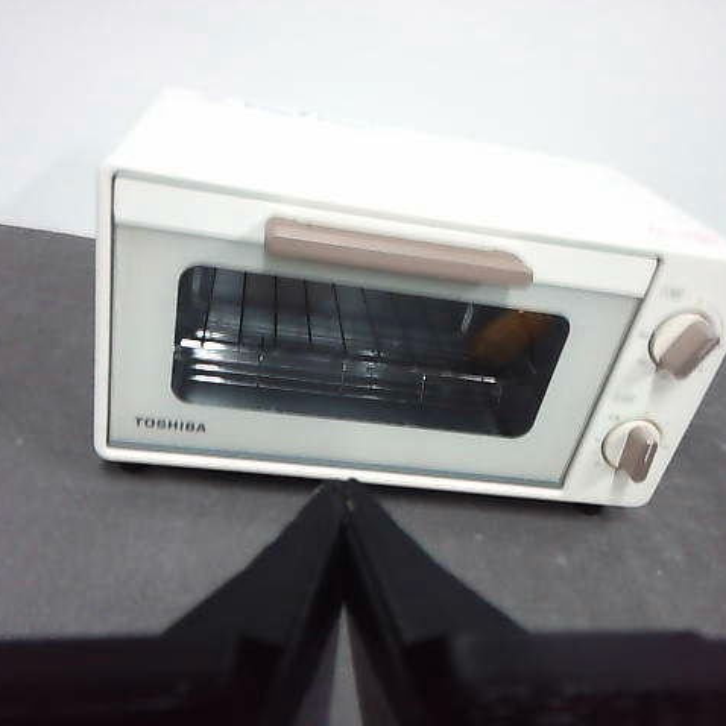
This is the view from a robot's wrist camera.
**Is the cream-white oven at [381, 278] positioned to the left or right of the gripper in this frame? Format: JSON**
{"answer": "right"}

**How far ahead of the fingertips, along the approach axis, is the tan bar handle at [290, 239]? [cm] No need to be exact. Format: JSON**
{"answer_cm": 23}

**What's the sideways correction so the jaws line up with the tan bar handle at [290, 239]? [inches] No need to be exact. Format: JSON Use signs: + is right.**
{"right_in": -1}

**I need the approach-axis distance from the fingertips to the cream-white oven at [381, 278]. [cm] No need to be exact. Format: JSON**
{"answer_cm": 25}

